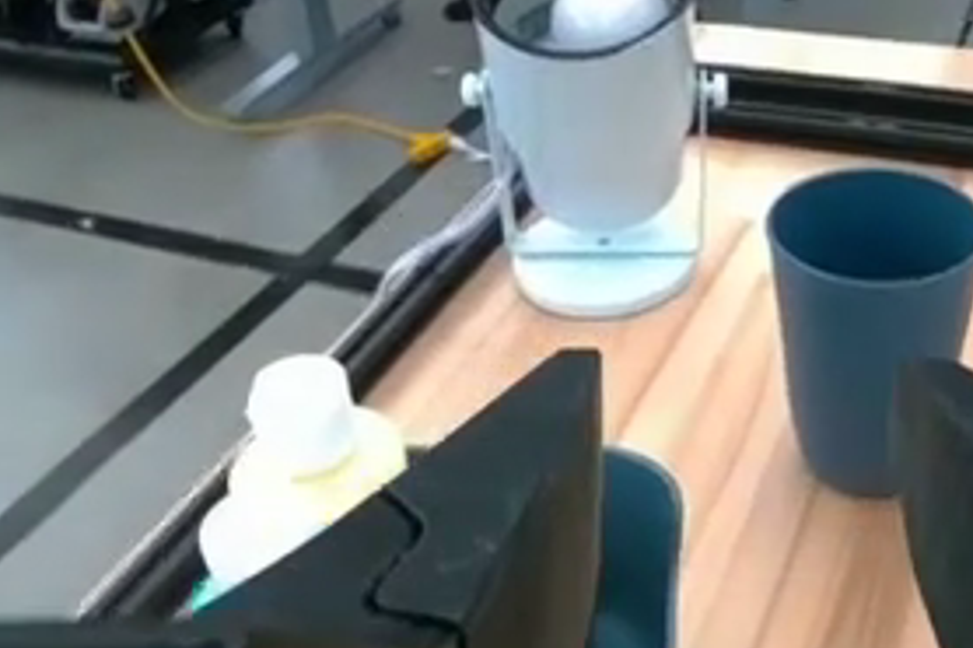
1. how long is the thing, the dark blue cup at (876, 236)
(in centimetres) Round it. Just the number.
14
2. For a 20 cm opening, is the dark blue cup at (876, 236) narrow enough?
yep
